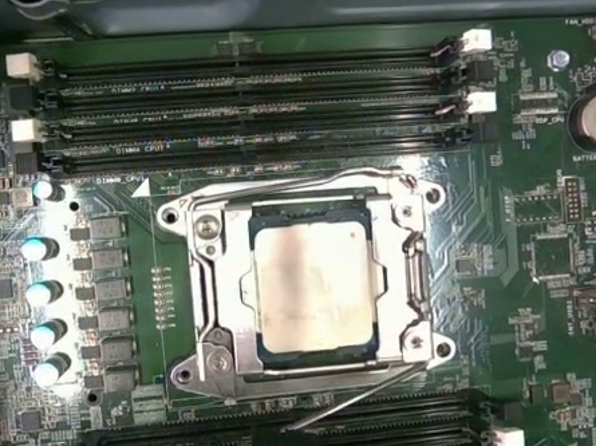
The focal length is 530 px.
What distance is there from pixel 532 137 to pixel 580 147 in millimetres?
20

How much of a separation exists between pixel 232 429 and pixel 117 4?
15.0 centimetres

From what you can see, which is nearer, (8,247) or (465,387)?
(8,247)

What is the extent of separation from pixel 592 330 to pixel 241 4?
6.98 inches

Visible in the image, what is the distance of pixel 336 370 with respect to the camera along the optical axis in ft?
0.619

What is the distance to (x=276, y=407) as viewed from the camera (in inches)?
7.41

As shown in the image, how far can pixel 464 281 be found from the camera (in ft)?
0.665

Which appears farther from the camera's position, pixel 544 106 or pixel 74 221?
pixel 544 106

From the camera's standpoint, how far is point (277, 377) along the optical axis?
0.614 feet

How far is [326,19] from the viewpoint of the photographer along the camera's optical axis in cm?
19.2

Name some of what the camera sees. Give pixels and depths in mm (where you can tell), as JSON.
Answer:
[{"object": "green motherboard", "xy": [573, 323], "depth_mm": 210}, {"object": "thin wire lever", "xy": [339, 406]}]

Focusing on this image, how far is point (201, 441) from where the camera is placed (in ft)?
0.597

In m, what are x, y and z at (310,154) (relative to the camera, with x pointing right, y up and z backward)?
(0.004, 0.024, -0.192)

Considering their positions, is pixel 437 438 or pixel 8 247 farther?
pixel 437 438

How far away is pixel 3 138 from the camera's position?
0.175 m

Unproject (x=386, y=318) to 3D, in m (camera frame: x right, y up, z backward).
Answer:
(0.031, -0.034, -0.190)

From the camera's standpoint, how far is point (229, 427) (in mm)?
184
